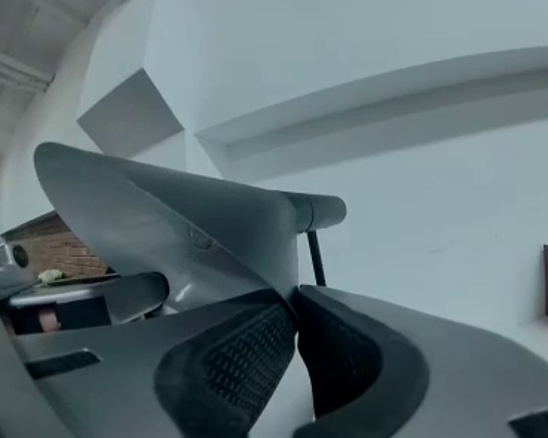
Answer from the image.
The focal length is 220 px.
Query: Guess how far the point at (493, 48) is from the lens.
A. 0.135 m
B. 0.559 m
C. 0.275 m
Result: C
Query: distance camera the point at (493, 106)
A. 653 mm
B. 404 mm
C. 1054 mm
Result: B
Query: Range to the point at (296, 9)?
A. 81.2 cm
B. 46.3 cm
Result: B
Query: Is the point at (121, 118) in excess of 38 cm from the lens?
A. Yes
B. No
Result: A
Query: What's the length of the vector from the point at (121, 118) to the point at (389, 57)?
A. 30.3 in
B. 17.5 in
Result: A
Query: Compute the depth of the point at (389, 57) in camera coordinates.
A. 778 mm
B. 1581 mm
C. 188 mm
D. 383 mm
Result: D
